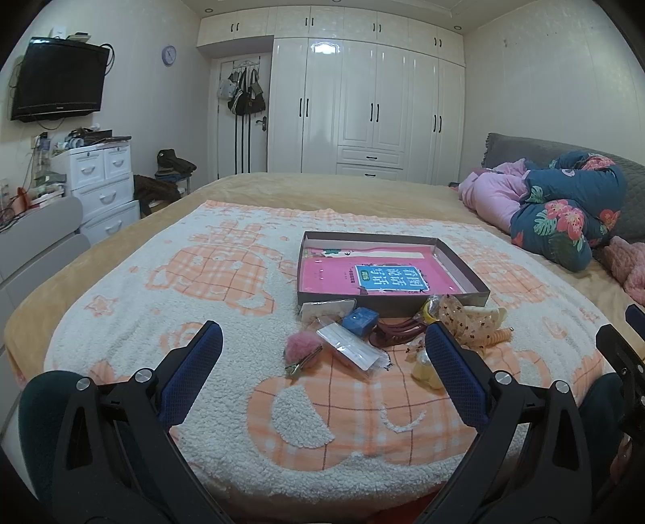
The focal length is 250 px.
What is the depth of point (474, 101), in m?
2.117
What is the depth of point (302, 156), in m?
2.659
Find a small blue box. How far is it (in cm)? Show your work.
Pixel: (361, 321)
Endpoints: (350, 313), (373, 328)
Size in pixels = √((373 − 350)² + (328 − 313)²) = 27 px
Actual size ≈ 3.3 cm
Depth = focal length × actual size / size in pixels = 250 × 3.3 / 27 = 30.6 cm
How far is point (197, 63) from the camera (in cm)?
210.6
